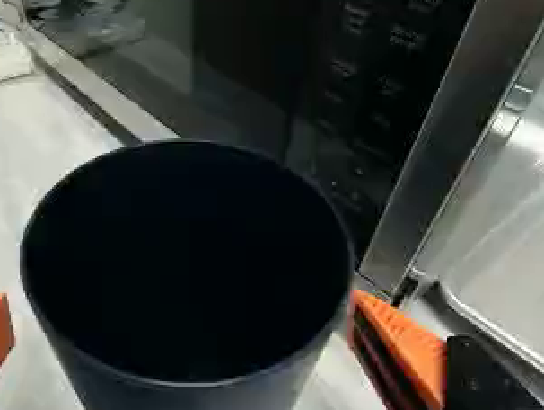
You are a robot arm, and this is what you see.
- depth of the point at (x=236, y=112) relative to the point at (x=388, y=78), how much more
- 7.7 cm
- What's the z-distance of the point at (x=302, y=81) from the camera?
- 22.2 cm
- Quick check: how far is the point at (x=388, y=78) from the point at (x=236, y=112)?
- 10.4 cm
- Between the point at (x=496, y=139) and the point at (x=72, y=115), which is nearer the lens?
- the point at (x=496, y=139)
- What is the direct line distance between the point at (x=72, y=115) and the point at (x=496, y=139)?
- 40.8 cm
- Out of the point at (x=530, y=18) and the point at (x=322, y=405), which one is the farther away?
- the point at (x=322, y=405)
- how far between the point at (x=322, y=405) and the point at (x=302, y=81)
- 18.0 cm
